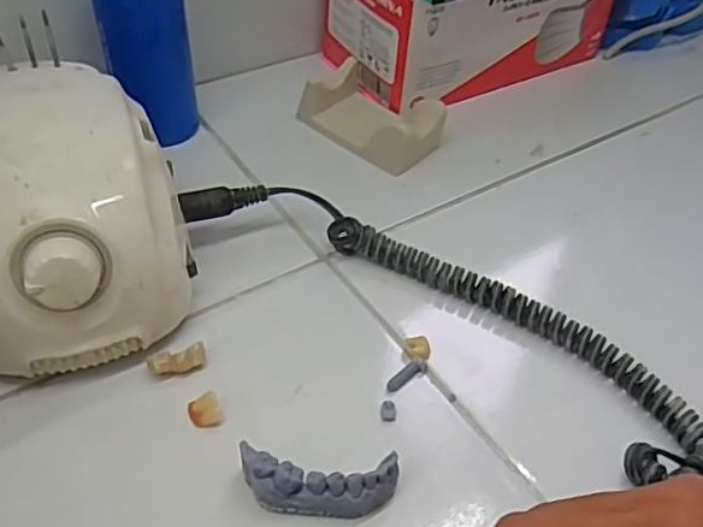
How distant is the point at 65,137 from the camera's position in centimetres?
31.1

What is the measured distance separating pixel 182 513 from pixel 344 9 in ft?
1.13

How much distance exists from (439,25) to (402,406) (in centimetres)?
24.8

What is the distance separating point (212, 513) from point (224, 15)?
0.41 m

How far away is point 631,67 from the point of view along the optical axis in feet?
1.87

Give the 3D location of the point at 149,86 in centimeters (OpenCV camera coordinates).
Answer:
(-11.8, -10.4, 41.2)

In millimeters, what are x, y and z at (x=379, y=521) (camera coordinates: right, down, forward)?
(12, 105, 277)

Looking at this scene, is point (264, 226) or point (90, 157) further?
point (264, 226)

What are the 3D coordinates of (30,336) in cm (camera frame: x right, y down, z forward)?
(-13.4, 3.1, 29.4)

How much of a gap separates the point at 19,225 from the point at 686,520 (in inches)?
10.37

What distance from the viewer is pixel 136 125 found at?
1.106 ft

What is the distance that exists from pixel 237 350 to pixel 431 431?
10.1 cm

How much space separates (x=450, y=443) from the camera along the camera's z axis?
304 millimetres

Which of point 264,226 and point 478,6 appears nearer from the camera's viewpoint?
point 264,226

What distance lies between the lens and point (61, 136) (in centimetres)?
31.1

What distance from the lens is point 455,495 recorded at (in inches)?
11.24

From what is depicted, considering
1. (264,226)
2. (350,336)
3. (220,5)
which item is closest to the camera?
(350,336)

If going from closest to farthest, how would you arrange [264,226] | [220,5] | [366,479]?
[366,479], [264,226], [220,5]

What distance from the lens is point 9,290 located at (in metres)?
0.29

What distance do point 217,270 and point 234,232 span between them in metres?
0.03

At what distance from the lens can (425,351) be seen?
13.08 inches

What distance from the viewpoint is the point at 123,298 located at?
0.30 meters

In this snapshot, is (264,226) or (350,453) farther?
(264,226)
